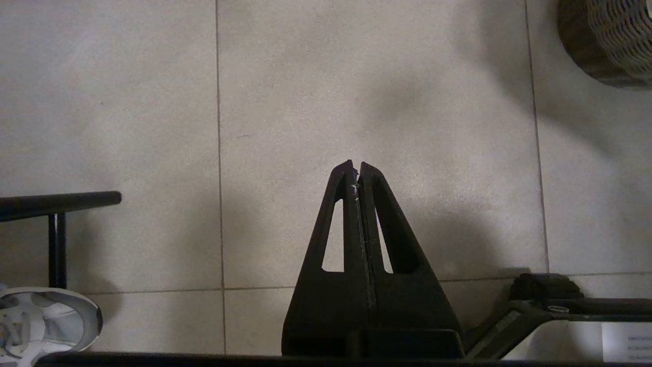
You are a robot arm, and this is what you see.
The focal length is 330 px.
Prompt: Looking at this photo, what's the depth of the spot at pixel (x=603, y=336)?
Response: About 34.4cm

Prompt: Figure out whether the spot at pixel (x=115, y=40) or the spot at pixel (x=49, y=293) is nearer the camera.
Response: The spot at pixel (x=49, y=293)

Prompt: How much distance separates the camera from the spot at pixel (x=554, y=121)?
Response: About 60.1cm

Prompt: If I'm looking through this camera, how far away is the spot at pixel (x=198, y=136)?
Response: About 61.3cm

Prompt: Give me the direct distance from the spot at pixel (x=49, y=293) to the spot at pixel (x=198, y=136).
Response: About 32.6cm

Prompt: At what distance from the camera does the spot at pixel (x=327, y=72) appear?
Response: About 61.4cm

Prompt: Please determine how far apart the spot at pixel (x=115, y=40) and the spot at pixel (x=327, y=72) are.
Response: About 40.5cm

